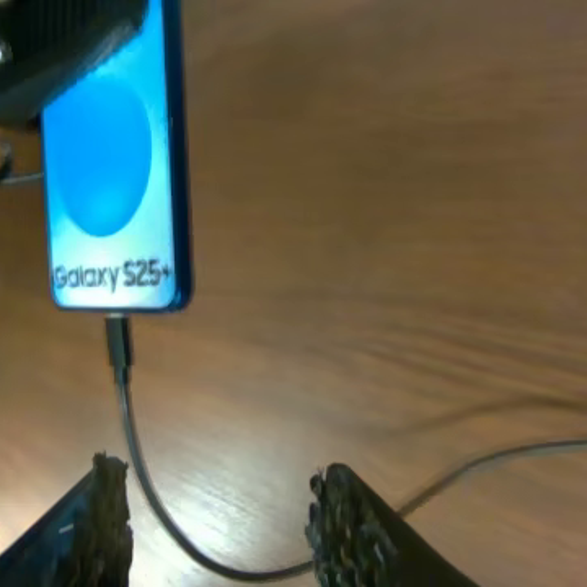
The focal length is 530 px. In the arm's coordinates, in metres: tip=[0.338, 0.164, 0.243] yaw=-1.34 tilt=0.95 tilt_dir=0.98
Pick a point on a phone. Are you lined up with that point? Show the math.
Phone: pixel (114, 119)
Going straight down, the gripper lands at: (568, 435)
Offset right in the picture ~ -0.073 m
Offset up in the picture ~ 0.110 m
Picture right, in the arm's axes = (cos(yaw), sin(yaw)) = (cos(-1.34), sin(-1.34)) = (0.229, -0.973)
Picture up, in the arm's axes = (-sin(yaw), cos(yaw)) = (0.973, 0.229)
Move = offset right * picture right + offset up * picture up = -0.073 * (0.229, -0.973) + 0.110 * (0.973, 0.229) = (0.090, 0.096) m
Goal = tip + move = (0.338, 0.164) + (0.090, 0.096) = (0.428, 0.260) m
Distance to move = sqrt(0.090**2 + 0.096**2) = 0.132 m
Lined up (within 0.02 m)? 0.132 >= 0.02, so no
